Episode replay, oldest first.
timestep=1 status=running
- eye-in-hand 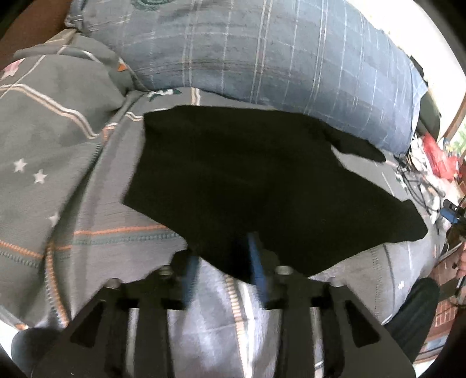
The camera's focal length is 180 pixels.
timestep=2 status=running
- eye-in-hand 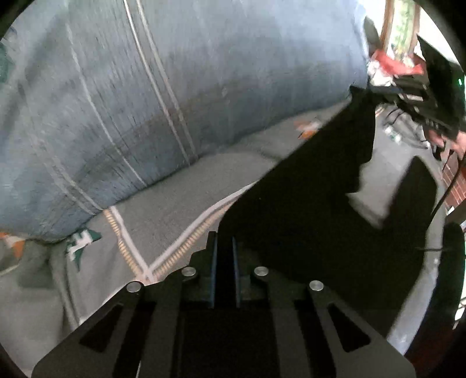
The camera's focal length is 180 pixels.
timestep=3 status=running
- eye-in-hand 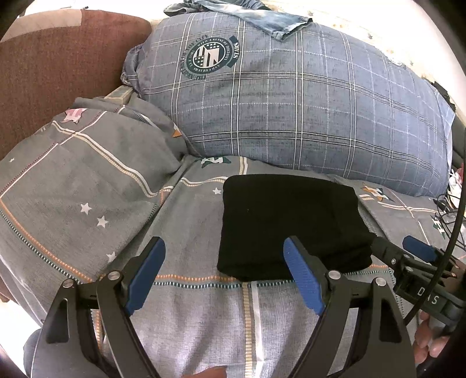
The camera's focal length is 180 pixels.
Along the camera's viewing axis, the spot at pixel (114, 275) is 2.6in out.
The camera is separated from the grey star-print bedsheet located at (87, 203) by 7.3in.
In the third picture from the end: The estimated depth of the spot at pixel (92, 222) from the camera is 5.5in.
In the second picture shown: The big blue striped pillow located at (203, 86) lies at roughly 8.4in from the camera.
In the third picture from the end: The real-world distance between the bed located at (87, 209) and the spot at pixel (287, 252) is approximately 7.9in.
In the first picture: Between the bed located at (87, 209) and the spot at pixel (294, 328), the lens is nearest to the spot at pixel (294, 328).
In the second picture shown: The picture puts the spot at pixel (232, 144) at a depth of 10.5in.
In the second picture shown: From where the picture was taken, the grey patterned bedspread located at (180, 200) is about 8.4in away.
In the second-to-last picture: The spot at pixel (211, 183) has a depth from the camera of 8.9in.
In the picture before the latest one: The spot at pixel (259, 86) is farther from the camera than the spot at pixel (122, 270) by 3.6in.
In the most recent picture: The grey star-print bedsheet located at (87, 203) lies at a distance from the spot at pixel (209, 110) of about 13.4in.
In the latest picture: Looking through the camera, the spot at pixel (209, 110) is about 16.0in away.
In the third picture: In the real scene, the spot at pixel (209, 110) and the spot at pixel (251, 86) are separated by 4.7in, point to point.
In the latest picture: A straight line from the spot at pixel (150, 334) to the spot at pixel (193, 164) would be 14.2in long.
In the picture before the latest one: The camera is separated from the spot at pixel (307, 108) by 13.2in.
